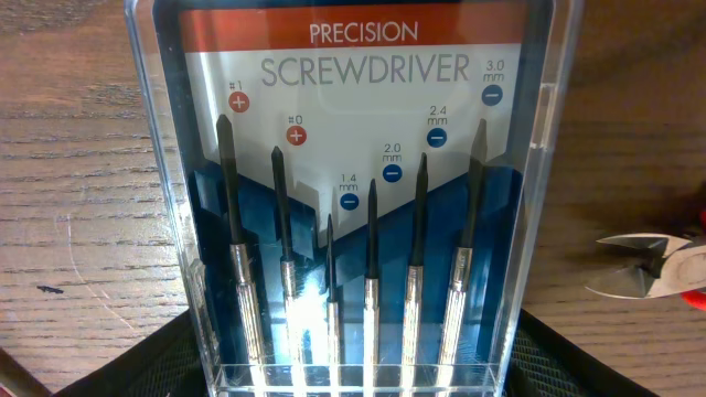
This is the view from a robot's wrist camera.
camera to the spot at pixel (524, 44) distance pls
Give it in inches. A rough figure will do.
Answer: 3 inches
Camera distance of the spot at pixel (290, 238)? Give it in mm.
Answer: 82 millimeters
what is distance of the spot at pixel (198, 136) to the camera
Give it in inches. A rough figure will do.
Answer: 3 inches
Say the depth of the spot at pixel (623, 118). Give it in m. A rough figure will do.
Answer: 0.08 meters
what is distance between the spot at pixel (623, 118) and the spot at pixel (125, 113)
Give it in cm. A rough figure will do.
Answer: 11 centimeters
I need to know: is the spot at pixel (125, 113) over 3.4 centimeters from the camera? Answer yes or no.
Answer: yes
